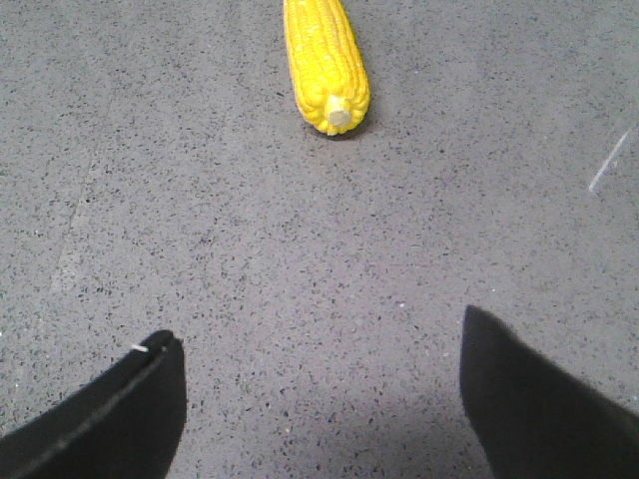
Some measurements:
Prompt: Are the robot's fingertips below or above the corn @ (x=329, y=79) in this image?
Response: below

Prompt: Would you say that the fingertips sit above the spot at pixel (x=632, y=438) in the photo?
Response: yes

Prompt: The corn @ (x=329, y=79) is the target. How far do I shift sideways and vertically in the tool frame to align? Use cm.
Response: 0.4 centimetres right / 4.9 centimetres up

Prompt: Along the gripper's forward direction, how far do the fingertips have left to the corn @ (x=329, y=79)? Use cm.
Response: 23.0 centimetres

